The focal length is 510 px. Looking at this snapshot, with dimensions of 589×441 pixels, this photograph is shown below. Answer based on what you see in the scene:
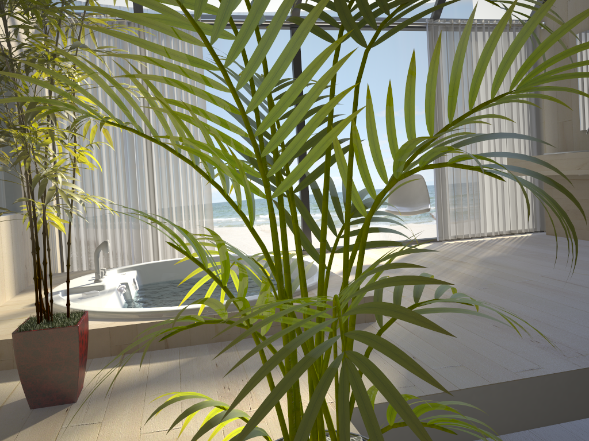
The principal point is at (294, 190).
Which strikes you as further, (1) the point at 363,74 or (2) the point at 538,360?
(1) the point at 363,74

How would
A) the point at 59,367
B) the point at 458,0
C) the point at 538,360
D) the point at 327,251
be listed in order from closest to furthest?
1. the point at 458,0
2. the point at 59,367
3. the point at 538,360
4. the point at 327,251

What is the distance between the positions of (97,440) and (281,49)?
46.9 feet

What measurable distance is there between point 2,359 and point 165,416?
922 millimetres

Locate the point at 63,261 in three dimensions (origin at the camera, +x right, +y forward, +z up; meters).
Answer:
(-1.87, 4.12, -0.58)

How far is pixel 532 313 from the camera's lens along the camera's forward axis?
7.91 feet

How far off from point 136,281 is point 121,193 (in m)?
1.01

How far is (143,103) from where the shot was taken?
165 inches

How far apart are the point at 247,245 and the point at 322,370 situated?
14099 mm

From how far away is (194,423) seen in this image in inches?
59.5

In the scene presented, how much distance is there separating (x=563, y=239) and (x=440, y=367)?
3416 mm

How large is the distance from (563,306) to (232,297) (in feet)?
7.51

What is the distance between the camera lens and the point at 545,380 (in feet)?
5.59

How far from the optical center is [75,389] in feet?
5.57

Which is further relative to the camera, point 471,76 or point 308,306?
point 471,76

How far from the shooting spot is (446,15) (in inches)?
582

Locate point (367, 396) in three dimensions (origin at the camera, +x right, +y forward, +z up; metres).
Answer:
(0.07, 0.48, -0.19)

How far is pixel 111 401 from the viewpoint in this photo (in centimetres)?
170

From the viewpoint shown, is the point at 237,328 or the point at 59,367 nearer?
the point at 59,367

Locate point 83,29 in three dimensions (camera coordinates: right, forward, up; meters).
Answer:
(-0.85, 2.04, 0.64)

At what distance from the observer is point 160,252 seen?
4.24 m

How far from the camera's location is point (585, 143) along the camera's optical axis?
4.60 metres

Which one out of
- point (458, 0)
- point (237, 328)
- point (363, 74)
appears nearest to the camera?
point (458, 0)
